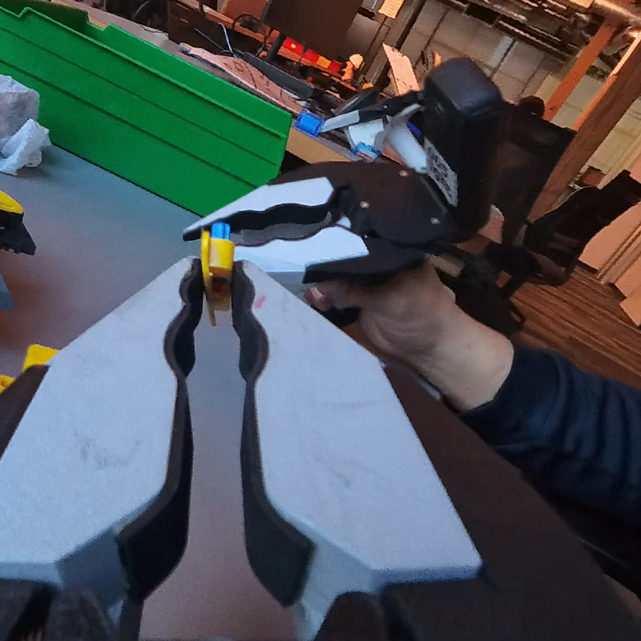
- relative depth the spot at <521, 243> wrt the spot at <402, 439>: 117 inches
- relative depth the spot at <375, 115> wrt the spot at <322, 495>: 28 inches
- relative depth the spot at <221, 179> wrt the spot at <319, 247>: 6 inches
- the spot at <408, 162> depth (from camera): 33 inches
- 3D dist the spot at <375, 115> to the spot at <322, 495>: 31 inches
